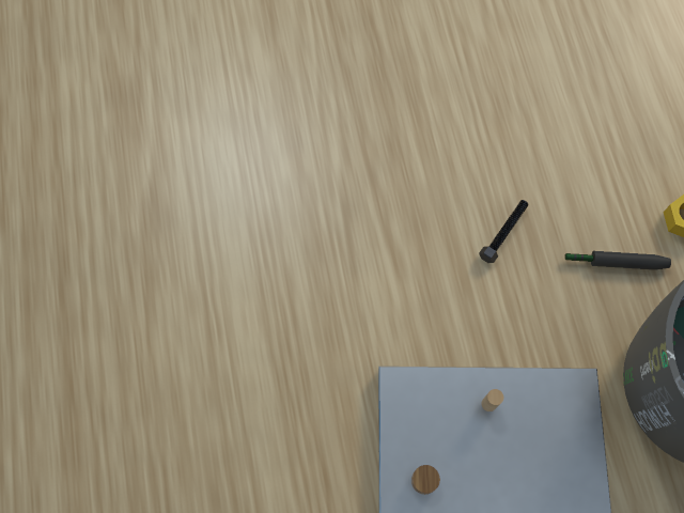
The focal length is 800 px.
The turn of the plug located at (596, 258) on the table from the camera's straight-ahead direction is 85 degrees.
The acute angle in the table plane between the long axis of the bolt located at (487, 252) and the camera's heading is 37 degrees.
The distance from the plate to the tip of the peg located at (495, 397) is 0.017 meters.
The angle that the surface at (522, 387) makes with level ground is 0 degrees.
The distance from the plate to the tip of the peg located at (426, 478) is 0.009 meters.
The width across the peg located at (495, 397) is 0.007 meters.
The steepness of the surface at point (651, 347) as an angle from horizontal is 88 degrees.
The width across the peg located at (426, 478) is 0.012 meters.
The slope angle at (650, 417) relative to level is 85 degrees.
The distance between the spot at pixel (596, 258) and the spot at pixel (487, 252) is 0.055 meters.
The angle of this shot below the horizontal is 70 degrees.
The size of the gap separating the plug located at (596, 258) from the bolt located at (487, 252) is 0.028 meters.
